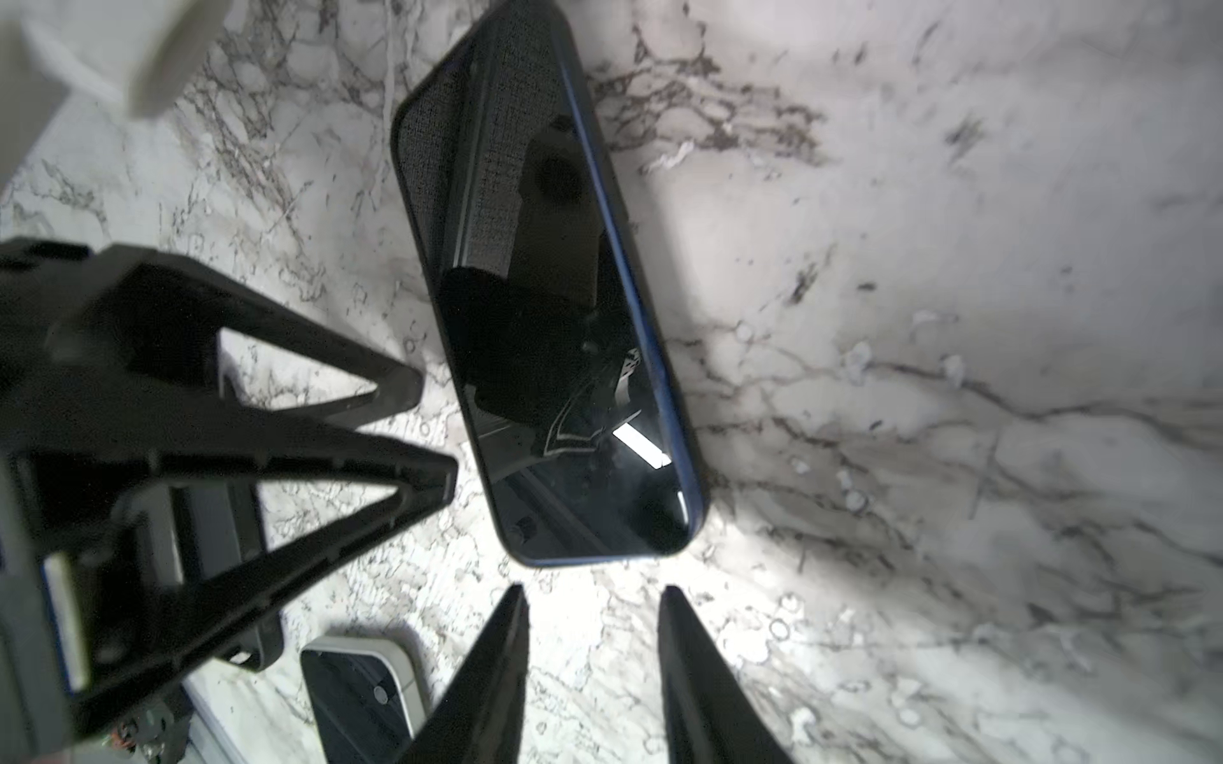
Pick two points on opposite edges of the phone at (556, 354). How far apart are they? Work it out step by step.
Real size: about 14.9 cm
Opposite edges: (462, 38), (617, 558)
Size in the image = sqrt((617 - 462)^2 + (558 - 38)^2) = 543 px
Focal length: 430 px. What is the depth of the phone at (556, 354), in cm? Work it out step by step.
Depth = focal length * real size / size in the image = 430 * 14.9 / 543 = 11.8 cm
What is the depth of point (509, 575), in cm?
15.6
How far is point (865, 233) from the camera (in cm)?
10.0
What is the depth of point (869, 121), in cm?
9.8
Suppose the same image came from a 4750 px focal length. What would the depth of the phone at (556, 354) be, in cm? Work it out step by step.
Depth = focal length * real size / size in the image = 4750 * 14.9 / 543 = 130.3 cm
